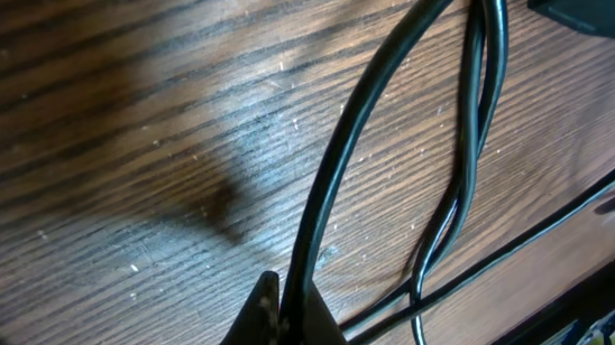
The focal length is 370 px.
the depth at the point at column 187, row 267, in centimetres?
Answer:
9.8 centimetres.
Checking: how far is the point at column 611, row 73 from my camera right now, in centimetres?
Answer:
14.3 centimetres.
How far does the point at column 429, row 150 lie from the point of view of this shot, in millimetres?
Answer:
118 millimetres.
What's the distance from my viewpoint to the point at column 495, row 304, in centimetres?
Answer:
25.6 centimetres.
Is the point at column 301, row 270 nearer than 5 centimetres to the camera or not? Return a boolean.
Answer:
False
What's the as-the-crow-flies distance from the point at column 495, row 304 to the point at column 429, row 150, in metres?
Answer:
0.192 metres.
